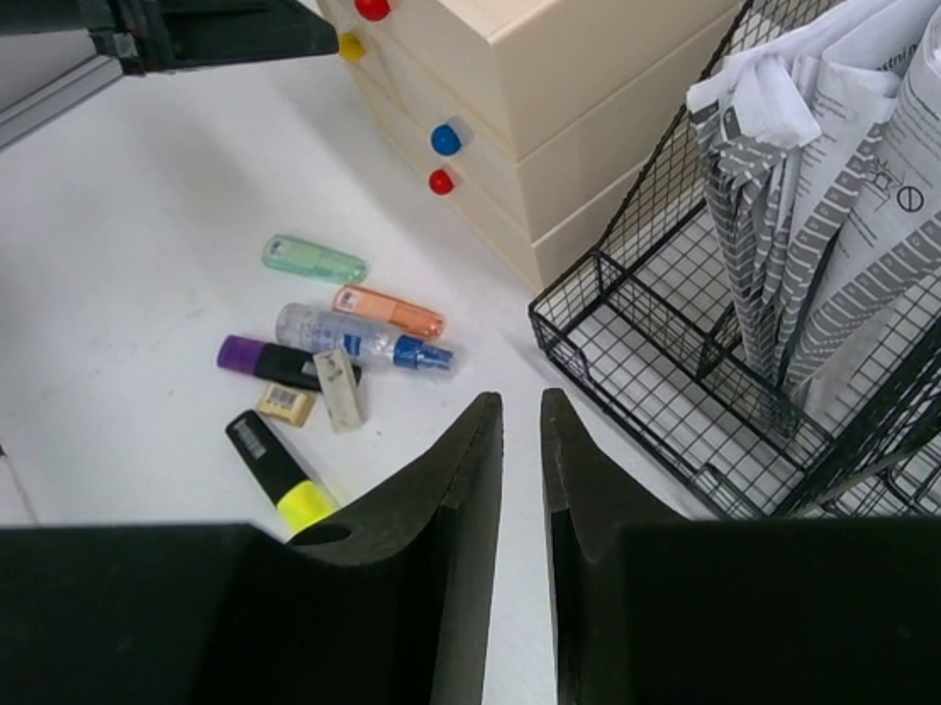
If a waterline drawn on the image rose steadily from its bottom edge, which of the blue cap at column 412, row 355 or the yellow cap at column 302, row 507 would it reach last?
the blue cap
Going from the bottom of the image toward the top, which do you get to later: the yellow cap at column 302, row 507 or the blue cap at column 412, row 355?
the blue cap
